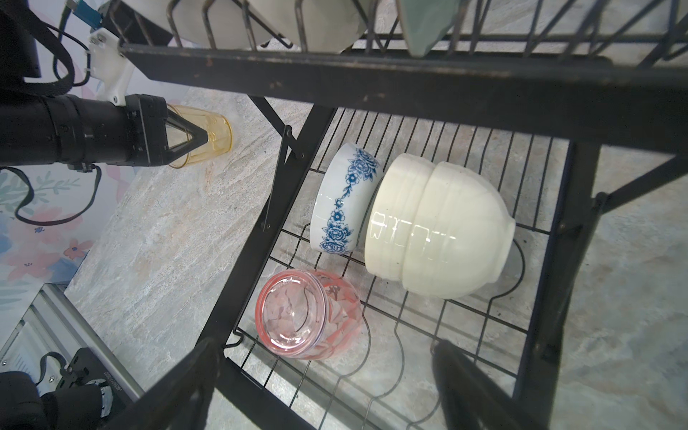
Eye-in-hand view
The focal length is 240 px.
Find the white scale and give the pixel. not in this picture
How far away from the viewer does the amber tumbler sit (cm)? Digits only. 36.7
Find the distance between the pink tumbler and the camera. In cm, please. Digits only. 18.9
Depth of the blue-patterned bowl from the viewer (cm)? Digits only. 20.7
